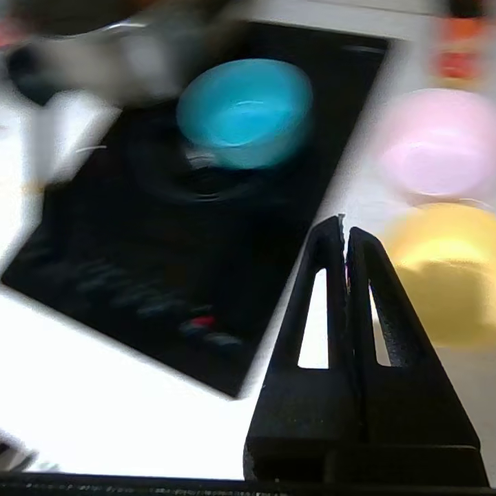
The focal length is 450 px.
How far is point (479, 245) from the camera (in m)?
0.369
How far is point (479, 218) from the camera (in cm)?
36.5
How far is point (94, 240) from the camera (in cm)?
46.6
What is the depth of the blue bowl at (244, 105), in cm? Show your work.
Actual size ≈ 11.6 cm
Opposite edges: (244, 59), (244, 169)
Apparent size = 169 - 59 = 110 px
Distance from the camera = focal length × actual size / apparent size = 450 × 11.6 / 110 = 47.5 cm
